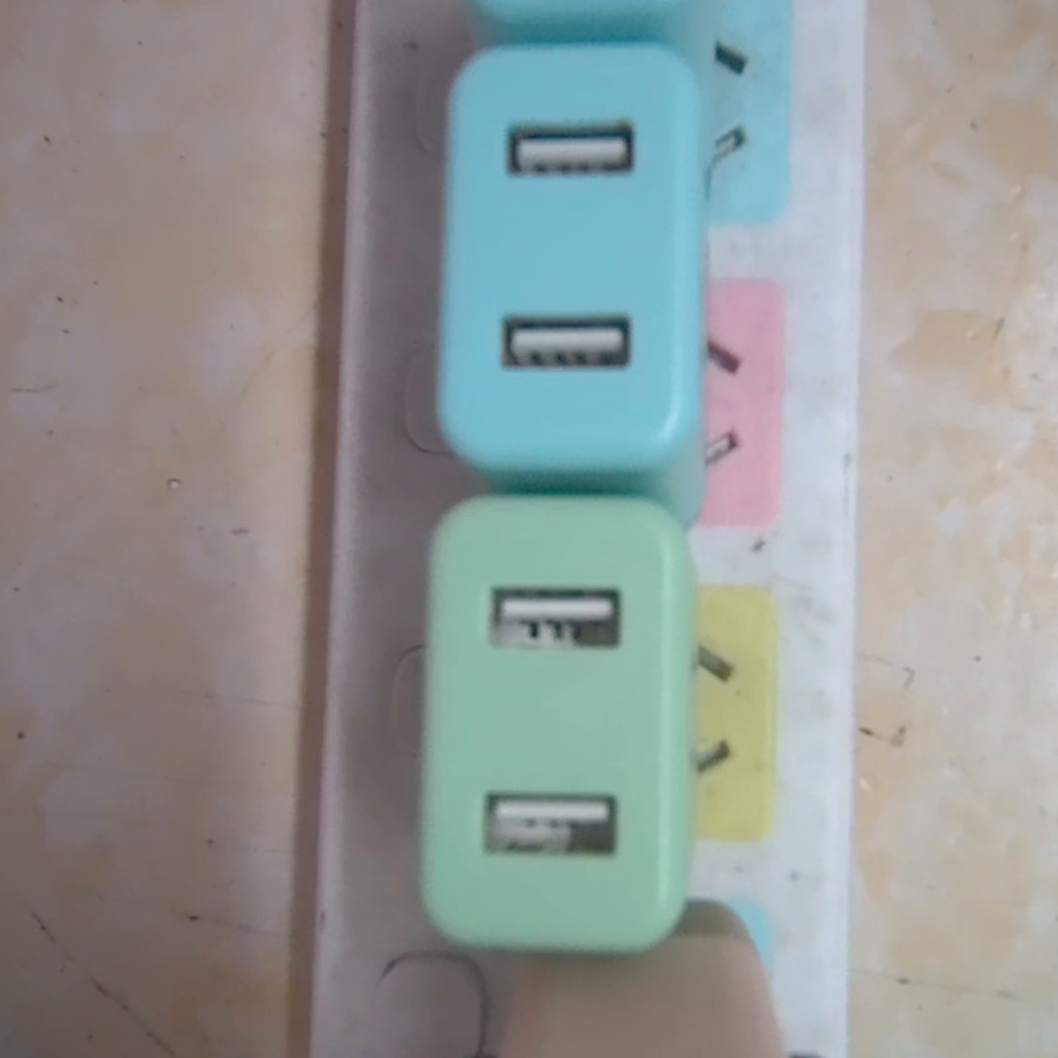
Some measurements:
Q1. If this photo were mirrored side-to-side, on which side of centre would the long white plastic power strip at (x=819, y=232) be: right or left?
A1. left

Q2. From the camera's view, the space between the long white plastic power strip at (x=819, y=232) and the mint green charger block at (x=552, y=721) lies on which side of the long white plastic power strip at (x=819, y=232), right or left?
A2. left

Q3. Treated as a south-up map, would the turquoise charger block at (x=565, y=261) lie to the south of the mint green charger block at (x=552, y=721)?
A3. yes

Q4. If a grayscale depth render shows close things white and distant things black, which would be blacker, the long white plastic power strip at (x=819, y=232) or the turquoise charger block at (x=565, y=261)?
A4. the long white plastic power strip

